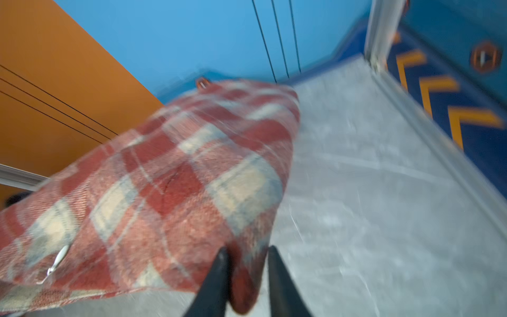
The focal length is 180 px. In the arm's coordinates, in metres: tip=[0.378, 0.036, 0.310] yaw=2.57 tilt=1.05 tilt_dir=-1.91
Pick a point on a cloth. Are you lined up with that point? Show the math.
Cloth: at (177, 190)
Where the gripper would land, going straight down: (245, 254)
Offset right in the image ≈ -0.061 m
Offset up in the image ≈ 0.044 m
Image right, in the arm's axes = (cos(yaw), sin(yaw)) = (cos(2.57), sin(2.57)) = (-0.841, 0.541)
Image up, in the arm's axes = (-sin(yaw), cos(yaw)) = (-0.541, -0.841)
Move = offset right × image right + offset up × image up = -0.061 × (-0.841, 0.541) + 0.044 × (-0.541, -0.841) = (0.027, -0.070) m
New position = tip + move = (0.378, 0.036) + (0.027, -0.070) = (0.405, -0.034) m
Distance to move = √(0.027² + (-0.070)²) = 0.075 m
Lined up (within 0.02 m)? 0.075 ≥ 0.02, so no
